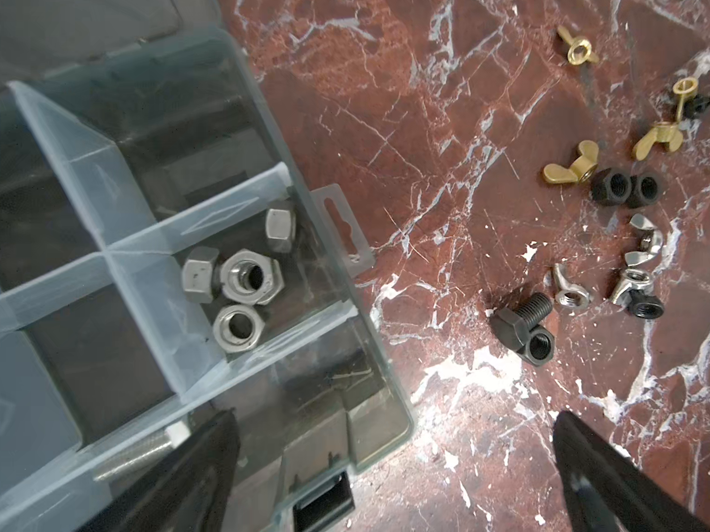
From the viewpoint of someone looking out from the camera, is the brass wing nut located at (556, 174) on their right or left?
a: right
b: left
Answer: a: right
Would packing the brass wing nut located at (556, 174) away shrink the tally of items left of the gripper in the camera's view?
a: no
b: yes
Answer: a: no
